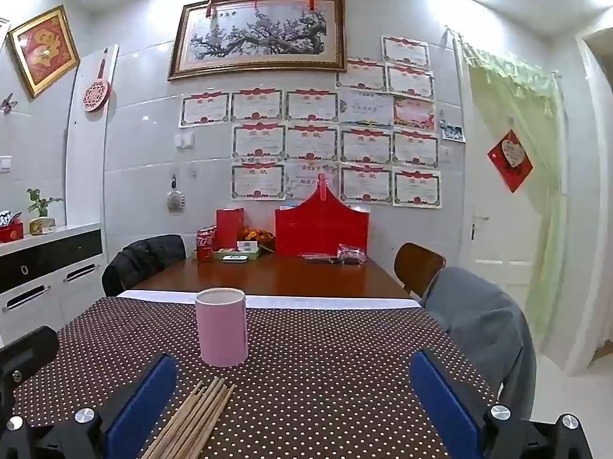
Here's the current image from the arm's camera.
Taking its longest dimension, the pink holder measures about 11.7 cm.
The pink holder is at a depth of 37.7 cm.
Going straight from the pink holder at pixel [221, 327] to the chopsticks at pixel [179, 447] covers 17.5 cm.
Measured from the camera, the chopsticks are 23.2 cm away.
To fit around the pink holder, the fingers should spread 6.9 cm.
